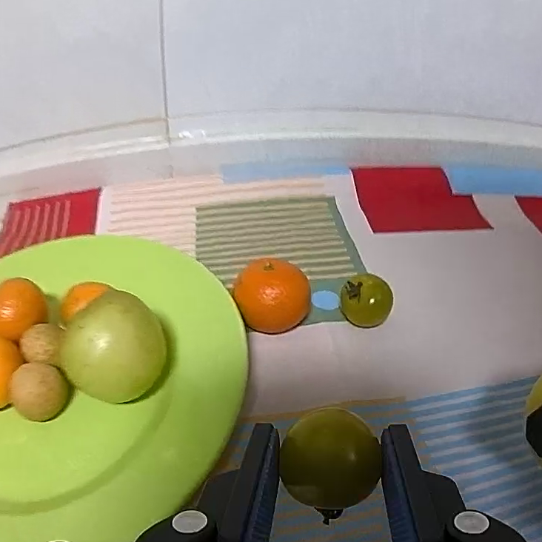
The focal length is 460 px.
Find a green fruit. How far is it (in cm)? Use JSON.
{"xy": [114, 344], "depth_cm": 17.5}
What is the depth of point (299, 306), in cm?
23.7
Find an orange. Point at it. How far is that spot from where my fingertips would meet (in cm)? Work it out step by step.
Where the fingertips would meet: at (328, 440), depth ~ 13.1 cm
Orange: at (270, 291), depth ~ 22.9 cm
Forward = object depth - fingertip depth = 22.9 - 13.1 = 9.8 cm
Right of the fingertips ~ -3.0 cm
Down from the fingertips ~ -5.0 cm
Total distance = sqrt(forward**2 + right**2 + down**2) = sqrt(9.8**2 + (-3.0)**2 + (-5.0)**2) = 11.4 cm
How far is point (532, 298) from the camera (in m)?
0.289
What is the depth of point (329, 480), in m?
0.112
